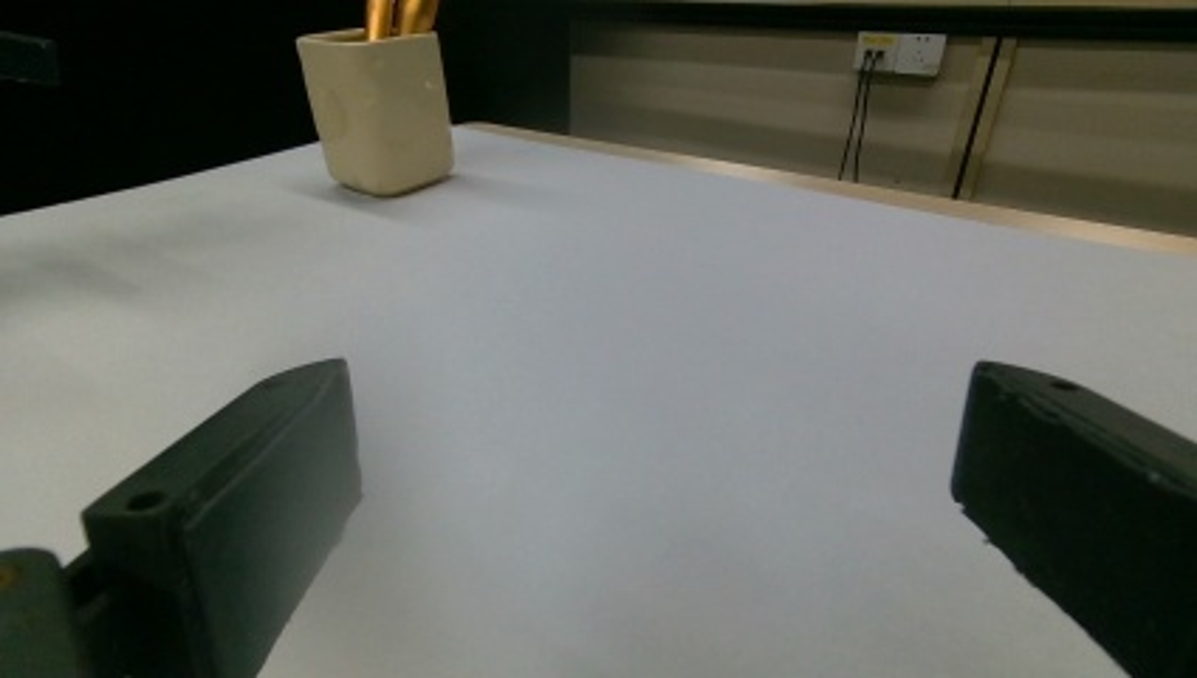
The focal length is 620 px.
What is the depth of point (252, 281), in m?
0.347
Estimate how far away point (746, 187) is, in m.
0.464
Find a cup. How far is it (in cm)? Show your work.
Position in the image: (376, 80)
Edge pixels: (367, 43), (390, 194)
Apparent size = √((390 − 367)² + (194 − 43)²) = 153 px
Real size ≈ 10.2 cm
Depth = focal length × real size ÷ apparent size = 620 × 10.2 ÷ 153 = 41.3 cm
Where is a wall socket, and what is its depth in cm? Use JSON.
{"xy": [913, 49], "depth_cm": 128.6}
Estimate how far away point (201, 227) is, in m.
0.422
